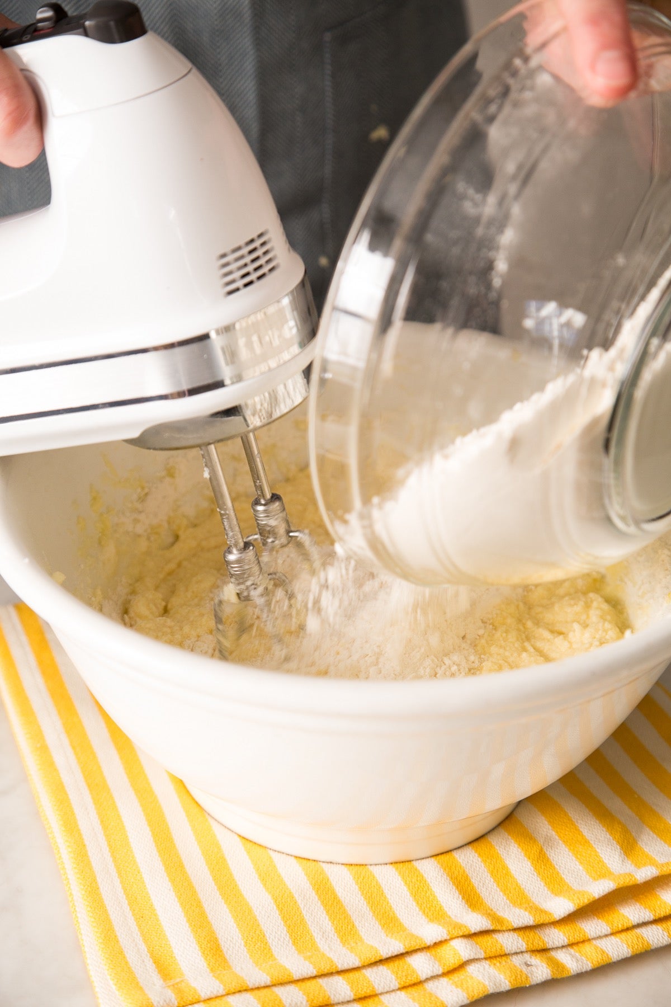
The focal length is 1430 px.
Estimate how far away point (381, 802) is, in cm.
67.2
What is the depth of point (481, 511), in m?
0.613
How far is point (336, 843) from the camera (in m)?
0.734
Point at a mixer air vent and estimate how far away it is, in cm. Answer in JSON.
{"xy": [246, 263], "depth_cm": 64.4}
